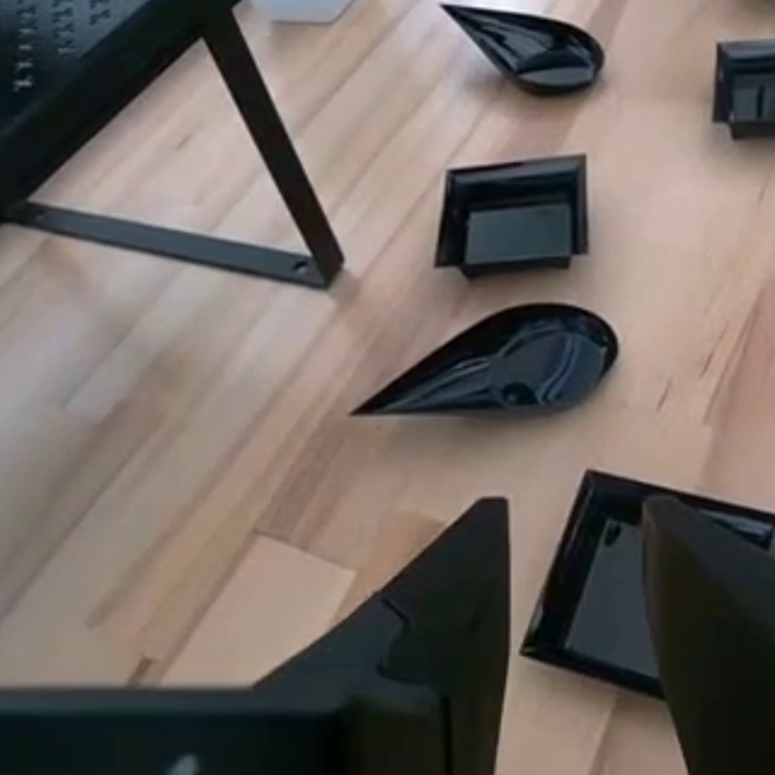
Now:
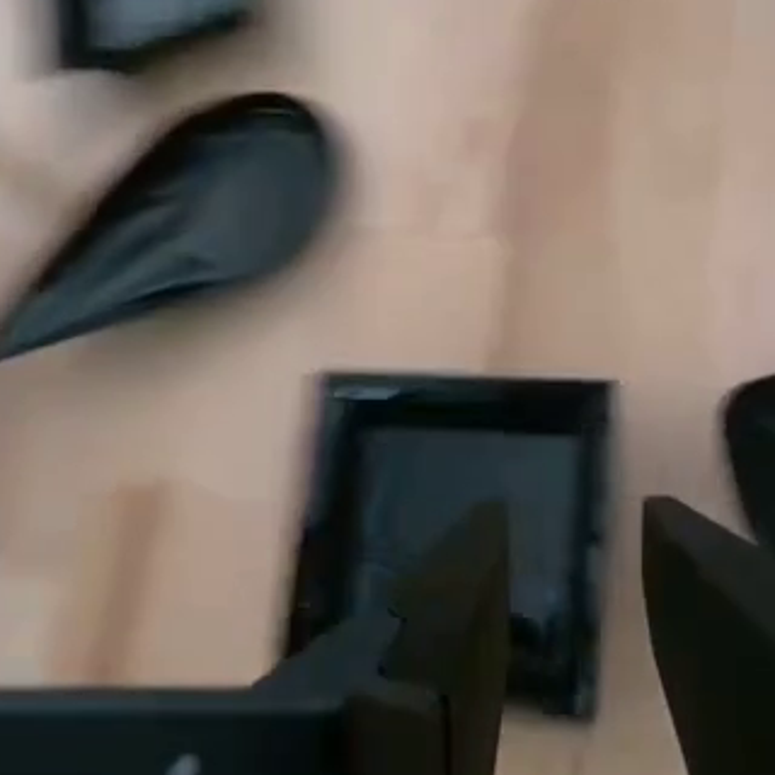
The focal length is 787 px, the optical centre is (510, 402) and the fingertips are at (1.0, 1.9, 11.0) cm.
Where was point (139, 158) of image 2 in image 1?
[474, 324]
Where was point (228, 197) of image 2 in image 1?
[534, 359]
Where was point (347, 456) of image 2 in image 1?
[592, 526]
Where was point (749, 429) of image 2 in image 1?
out of view
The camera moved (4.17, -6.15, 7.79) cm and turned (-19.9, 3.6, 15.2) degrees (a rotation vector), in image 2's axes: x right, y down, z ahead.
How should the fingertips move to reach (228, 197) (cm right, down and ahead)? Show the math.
In image 1: (534, 359)
Lens distortion: small
Without the rotation = (534, 359) rotated by (19.9, -3.6, -15.2) degrees = (433, 72)
Shift in x = 433 - 228 = 205 px
Pixels from centre = 433 - 510 = -77 px
Depth = (focal length · move right - pixels from centre · move ahead) / shift = (787 · 4.17 - (-77) · 7.79) / 205 = (3281.79 - (-599.83)) / 205 = 3881.62 / 205 = 18.9 cm
Right of the camera = (x - centre x) · depth / focal length = (228 - 510) · 18.9 / 787 = -6.8 cm
Down from the camera = (y - centre y) · depth / focal length = (197 - 402) · 18.9 / 787 = -4.9 cm
Offset = (right, down, depth) - fingertips = (-6.8, -4.9, 18.9) - (1.0, 1.9, 11.0) = (-7.8, -6.8, 7.9) cm
Between the fingers? no
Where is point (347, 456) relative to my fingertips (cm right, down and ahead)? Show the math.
In image 1: (592, 526)
Lens distortion: small
Without the rotation = (592, 526) rotated by (19.9, -3.6, -15.2) degrees = (536, 233)
Shift in y = 233 - 456 = -223 px
Pixels from centre = 233 - 402 = -169 px
Depth = (focal length · move down - pixels from centre · move ahead) / shift = (787 · (-6.15) - (-169) · 7.79) / (-223) = (-4840.05 - (-1316.51)) / (-223) = -3523.54 / (-223) = 15.8 cm
Right of the camera = (x - centre x) · depth / focal length = (347 - 510) · 15.8 / 787 = -3.3 cm
Down from the camera = (y - centre y) · depth / focal length = (456 - 402) · 15.8 / 787 = 1.1 cm
Offset = (right, down, depth) - fingertips = (-3.3, 1.1, 15.8) - (1.0, 1.9, 11.0) = (-4.3, -0.8, 4.8) cm
Between the fingers? no
